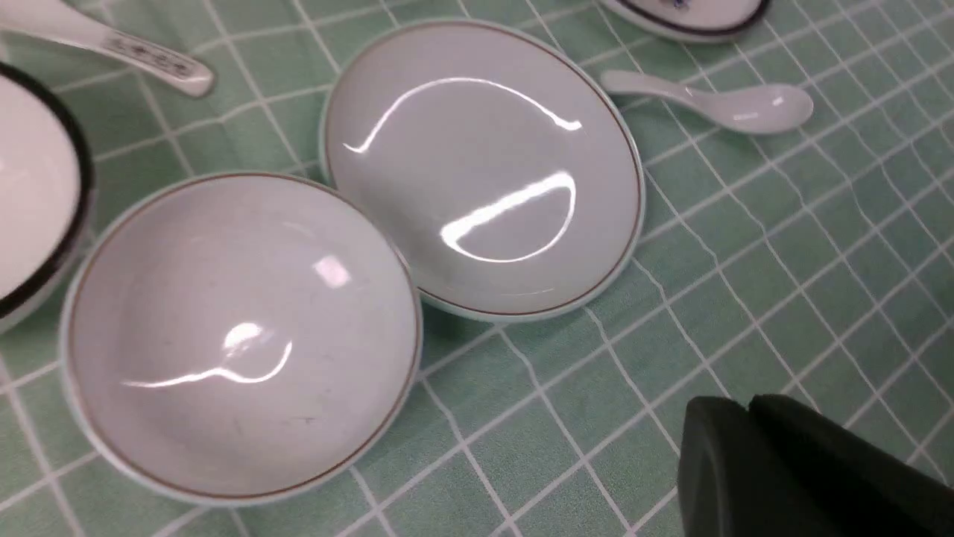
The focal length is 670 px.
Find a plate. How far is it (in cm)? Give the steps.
Position in the image: (478, 148)
Edge pixels: (387, 34), (594, 296)
Span in pixels = √((594 - 387)² + (296 - 34)²) = 334 px
Real span ≈ 17.9 cm
Distance = focal length · real span / span in pixels = 670 · 17.9 / 334 = 35.9 cm
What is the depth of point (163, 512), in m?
0.260
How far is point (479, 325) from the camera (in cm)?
33.6
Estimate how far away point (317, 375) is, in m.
0.294
